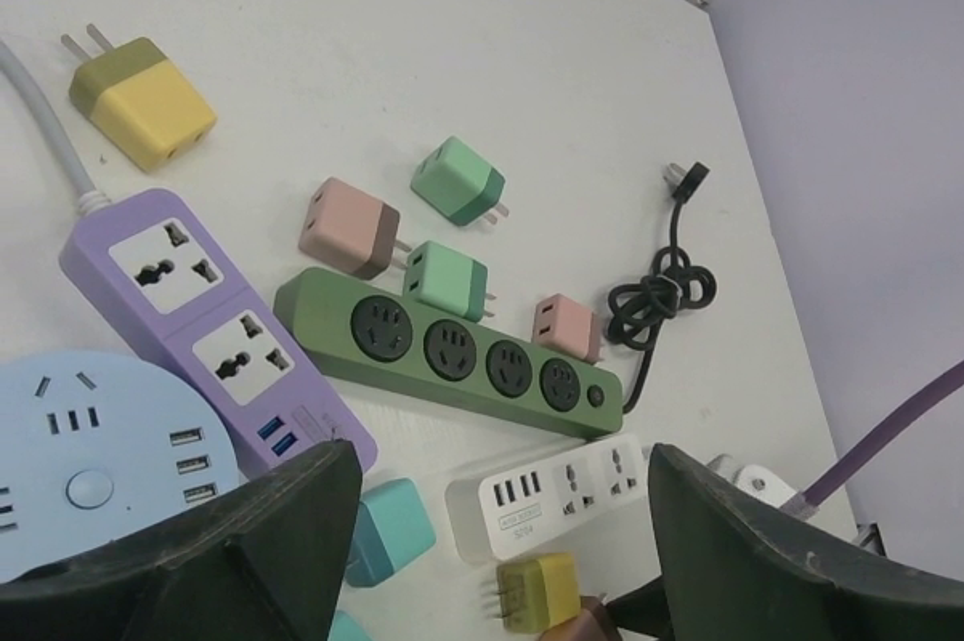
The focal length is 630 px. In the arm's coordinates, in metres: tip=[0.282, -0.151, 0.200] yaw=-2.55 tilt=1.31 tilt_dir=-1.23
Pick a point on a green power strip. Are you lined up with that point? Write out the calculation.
Green power strip: pixel (364, 335)
Going straight down, the gripper lands at: (225, 514)
Error right in the image ≈ 0.047 m
Error up in the image ≈ 0.093 m
Image right, in the arm's axes = (cos(yaw), sin(yaw)) = (cos(-2.55), sin(-2.55)) = (-0.830, -0.558)
Image up, in the arm's axes = (-sin(yaw), cos(yaw)) = (0.558, -0.830)
Move = error right × image right + error up × image up = 0.047 × (-0.830, -0.558) + 0.093 × (0.558, -0.830) = (0.013, -0.103) m
Target = tip + move = (0.282, -0.151) + (0.013, -0.103) = (0.295, -0.254) m
Distance to move = √(0.013² + (-0.103)²) = 0.104 m
Lined up (within 0.02 m)? 0.104 ≥ 0.02, so no
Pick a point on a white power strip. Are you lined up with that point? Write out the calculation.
White power strip: pixel (507, 511)
Going straight down, the gripper lands at: (225, 514)
Error right in the image ≈ 0.146 m
Error up in the image ≈ 0.011 m
Image right, in the arm's axes = (cos(yaw), sin(yaw)) = (cos(-2.55), sin(-2.55)) = (-0.830, -0.558)
Image up, in the arm's axes = (-sin(yaw), cos(yaw)) = (0.558, -0.830)
Move = error right × image right + error up × image up = 0.146 × (-0.830, -0.558) + 0.011 × (0.558, -0.830) = (-0.115, -0.091) m
Target = tip + move = (0.282, -0.151) + (-0.115, -0.091) = (0.167, -0.242) m
Distance to move = √((-0.115)² + (-0.091)²) = 0.147 m
Lined up (within 0.02 m)? 0.147 ≥ 0.02, so no
